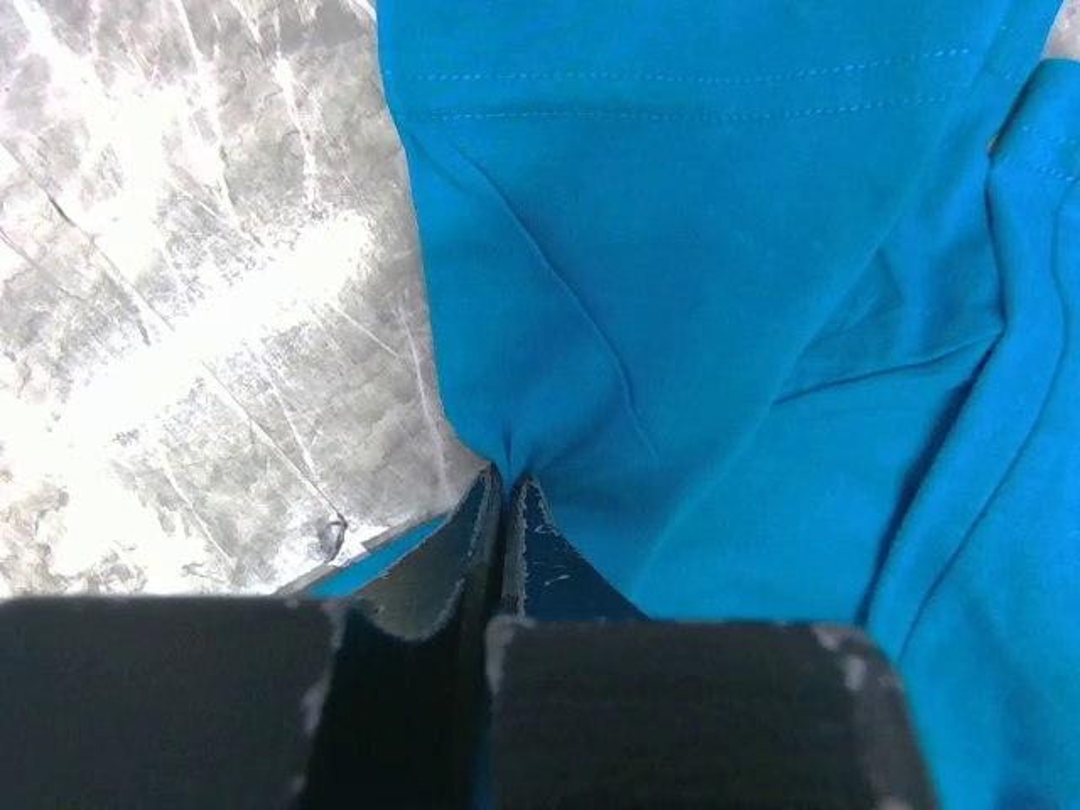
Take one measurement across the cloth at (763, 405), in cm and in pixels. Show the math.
Real span ≈ 15.2 cm
Endpoints: (444, 405), (1069, 405)
Apparent span = 1069 − 444 = 625 px
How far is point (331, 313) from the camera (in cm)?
13.6
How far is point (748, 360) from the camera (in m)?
0.15
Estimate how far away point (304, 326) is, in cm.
13.6
